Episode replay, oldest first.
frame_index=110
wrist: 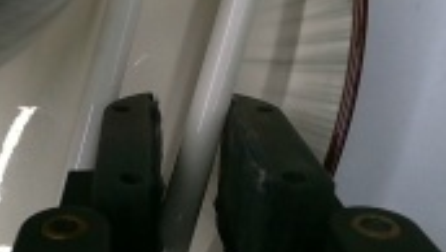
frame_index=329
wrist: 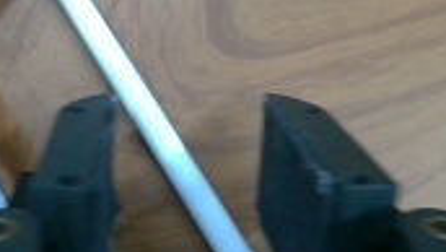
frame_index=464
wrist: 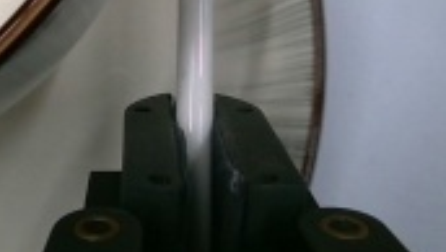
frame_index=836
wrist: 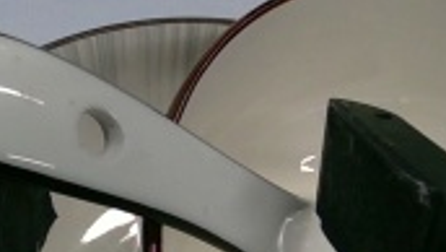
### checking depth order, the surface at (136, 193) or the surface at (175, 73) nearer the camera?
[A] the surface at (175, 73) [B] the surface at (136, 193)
B

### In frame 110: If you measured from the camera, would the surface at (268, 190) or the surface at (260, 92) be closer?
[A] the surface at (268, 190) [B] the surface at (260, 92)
A

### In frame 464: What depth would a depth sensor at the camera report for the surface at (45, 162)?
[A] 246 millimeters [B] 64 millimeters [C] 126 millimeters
C

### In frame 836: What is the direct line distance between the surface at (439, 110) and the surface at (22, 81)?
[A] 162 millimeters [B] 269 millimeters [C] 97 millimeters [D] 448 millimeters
C

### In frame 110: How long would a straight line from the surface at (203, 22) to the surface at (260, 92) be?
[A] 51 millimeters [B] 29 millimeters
B

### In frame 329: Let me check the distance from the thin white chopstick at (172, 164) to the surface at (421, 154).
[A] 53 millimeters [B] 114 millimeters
A

